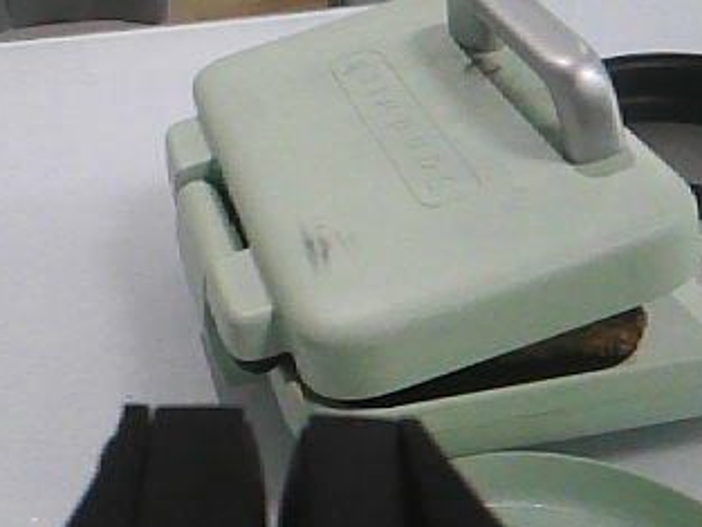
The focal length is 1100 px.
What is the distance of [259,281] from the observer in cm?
44.2

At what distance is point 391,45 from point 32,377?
0.791ft

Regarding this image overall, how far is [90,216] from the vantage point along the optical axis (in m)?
0.650

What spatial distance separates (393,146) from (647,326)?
129 millimetres

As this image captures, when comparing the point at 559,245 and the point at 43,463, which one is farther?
the point at 43,463

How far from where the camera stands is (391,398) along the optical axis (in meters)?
0.425

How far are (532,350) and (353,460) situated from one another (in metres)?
0.341

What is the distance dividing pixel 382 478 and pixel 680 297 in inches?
15.94

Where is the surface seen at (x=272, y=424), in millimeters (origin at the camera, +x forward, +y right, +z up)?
(493, -35, -72)

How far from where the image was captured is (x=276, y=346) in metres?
0.430

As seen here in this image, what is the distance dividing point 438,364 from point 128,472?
0.318 meters

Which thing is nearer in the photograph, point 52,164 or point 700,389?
point 700,389

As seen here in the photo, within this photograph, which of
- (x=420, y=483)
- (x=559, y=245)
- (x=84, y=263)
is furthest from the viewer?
(x=84, y=263)

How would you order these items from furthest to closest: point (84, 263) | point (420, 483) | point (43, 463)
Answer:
point (84, 263)
point (43, 463)
point (420, 483)

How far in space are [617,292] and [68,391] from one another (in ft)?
0.838

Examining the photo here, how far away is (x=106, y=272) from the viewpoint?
0.599 metres

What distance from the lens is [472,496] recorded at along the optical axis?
0.096 m

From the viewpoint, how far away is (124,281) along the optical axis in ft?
1.939

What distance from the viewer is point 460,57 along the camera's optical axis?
0.530 meters

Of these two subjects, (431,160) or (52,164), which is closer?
(431,160)

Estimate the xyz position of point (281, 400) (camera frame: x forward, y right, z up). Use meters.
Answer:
(0.437, -0.028, -0.054)

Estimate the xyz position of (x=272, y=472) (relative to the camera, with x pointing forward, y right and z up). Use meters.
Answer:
(0.380, -0.027, -0.072)

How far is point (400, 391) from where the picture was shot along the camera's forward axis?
0.427 m
